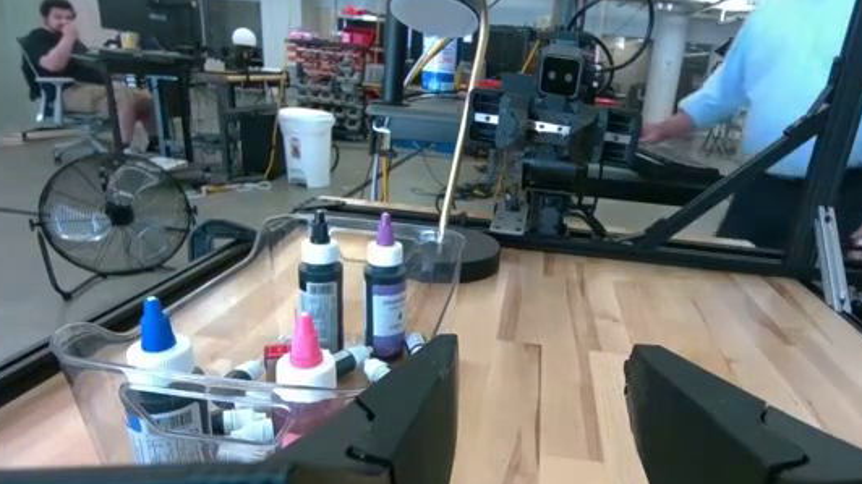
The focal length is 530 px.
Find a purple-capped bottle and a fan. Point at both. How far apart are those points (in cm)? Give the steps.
Purple-capped bottle: at (392, 319), depth ≈ 37.3 cm
Fan: at (115, 212), depth ≈ 199.5 cm
Gap in the image plane ≈ 142.3 cm
Depth gap = 199.5 - 37.3 = 162.2 cm
Straight-line distance = √(gap in the image plane² + depth gap²) = √(142.3² + 162.2²) = 215.8 cm
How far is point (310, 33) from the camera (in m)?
3.62
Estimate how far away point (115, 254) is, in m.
1.98
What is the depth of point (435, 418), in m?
0.08
